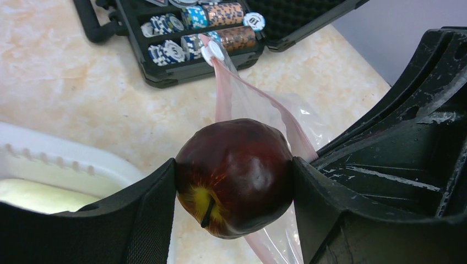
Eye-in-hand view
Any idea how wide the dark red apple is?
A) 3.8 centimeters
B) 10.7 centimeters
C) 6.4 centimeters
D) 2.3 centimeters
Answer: C)
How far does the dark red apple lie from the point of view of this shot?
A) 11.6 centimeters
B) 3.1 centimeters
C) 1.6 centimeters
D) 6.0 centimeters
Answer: A)
